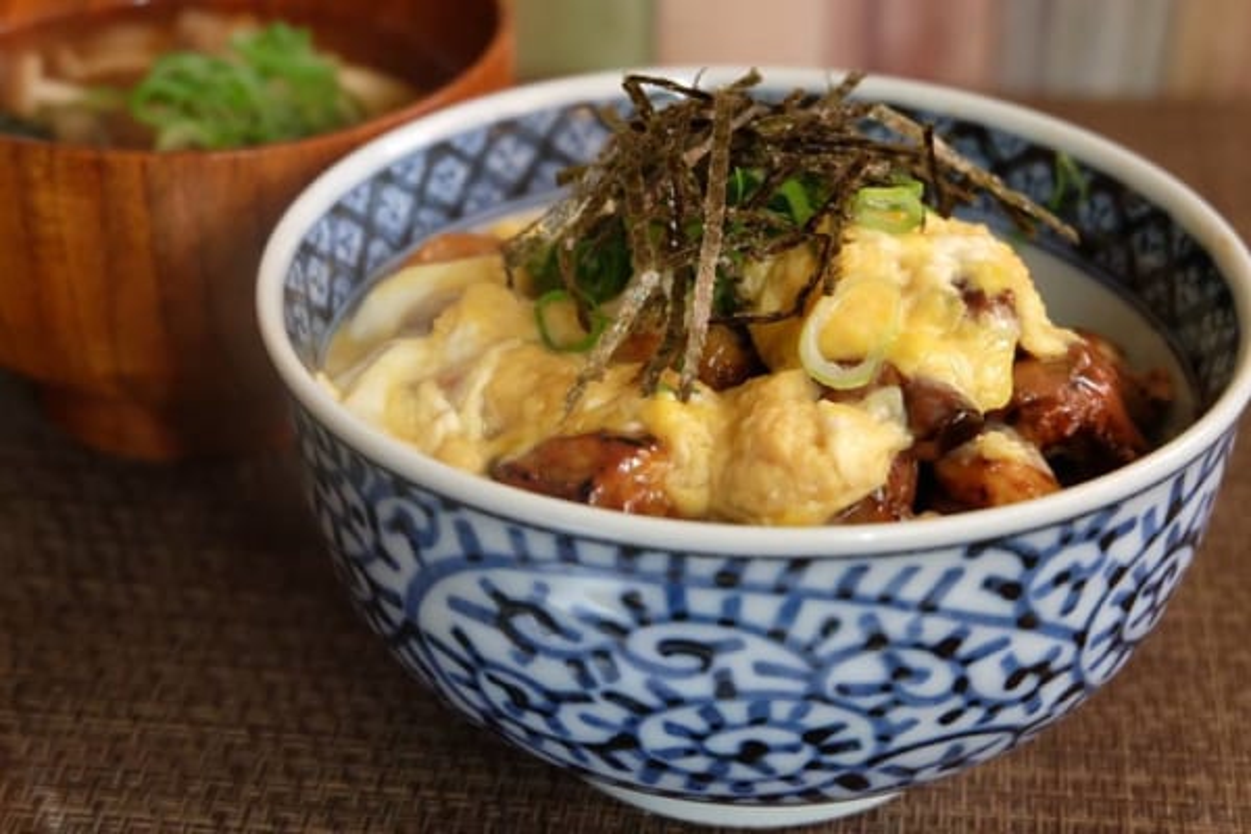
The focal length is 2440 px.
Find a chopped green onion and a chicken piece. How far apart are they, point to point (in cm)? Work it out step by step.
Chopped green onion: at (835, 368), depth ~ 35.7 cm
Chicken piece: at (595, 472), depth ~ 34.9 cm
Gap in the image plane ~ 3.8 cm
Depth gap = 35.7 - 34.9 = 0.8 cm
Distance = sqrt(gap in the image plane**2 + depth gap**2) = sqrt(3.8**2 + 0.8**2) = 3.9 cm
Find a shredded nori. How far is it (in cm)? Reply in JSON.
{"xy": [730, 205], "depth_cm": 38.4}
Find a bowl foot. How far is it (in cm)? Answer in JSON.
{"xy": [741, 810], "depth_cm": 37.7}
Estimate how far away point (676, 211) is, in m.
0.378
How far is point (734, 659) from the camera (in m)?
0.333
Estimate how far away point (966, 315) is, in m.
0.364
